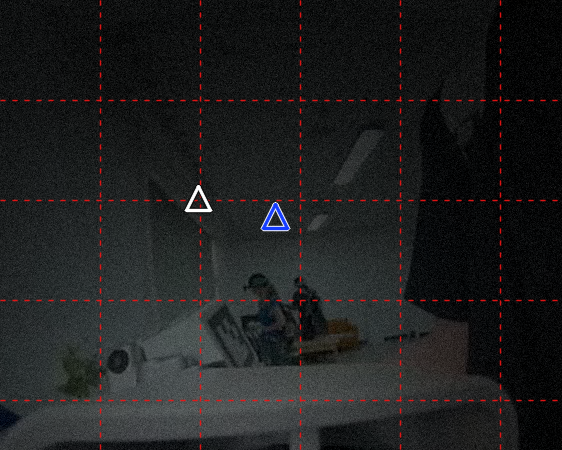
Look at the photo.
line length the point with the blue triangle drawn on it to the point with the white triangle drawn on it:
4 ft
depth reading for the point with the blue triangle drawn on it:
15 ft
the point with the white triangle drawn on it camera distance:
12 ft
